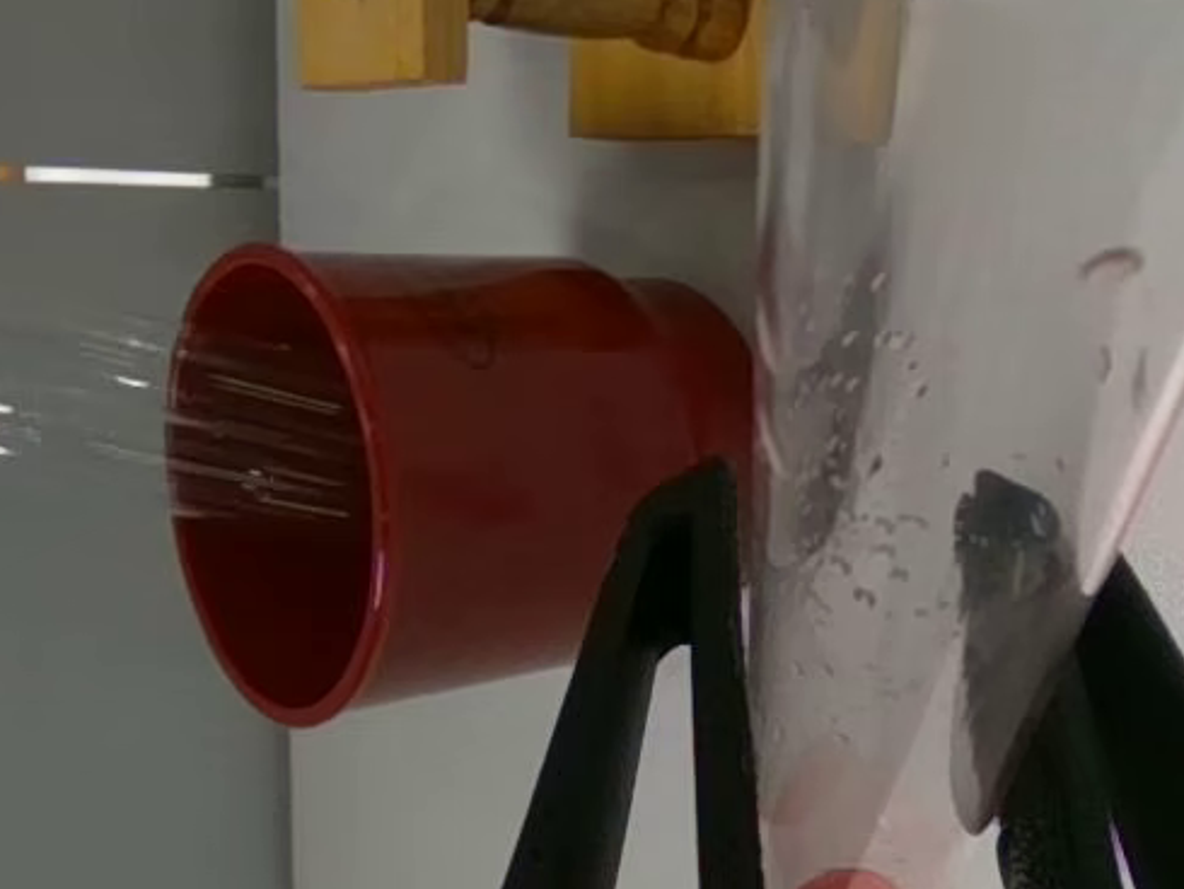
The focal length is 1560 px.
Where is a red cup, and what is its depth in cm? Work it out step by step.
Position in the image: (527, 385)
Endpoints: (444, 688), (468, 258)
Span in pixels = sqrt((468 - 444)^2 + (688 - 258)^2) = 431 px
Actual span: about 7.4 cm
Distance from the camera = focal length * actual span / span in pixels = 1560 * 7.4 / 431 = 26.8 cm
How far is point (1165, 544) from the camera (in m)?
0.240
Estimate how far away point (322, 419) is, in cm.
29.7
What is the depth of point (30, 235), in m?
0.406
